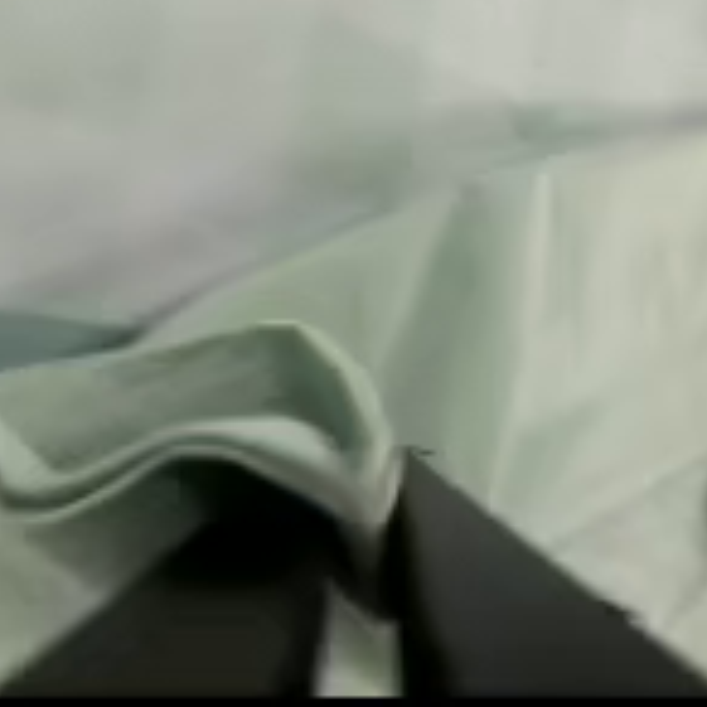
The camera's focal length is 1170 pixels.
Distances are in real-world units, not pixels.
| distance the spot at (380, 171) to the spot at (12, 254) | 4 inches |
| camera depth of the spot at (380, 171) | 12 inches |
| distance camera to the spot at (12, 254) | 9 inches |
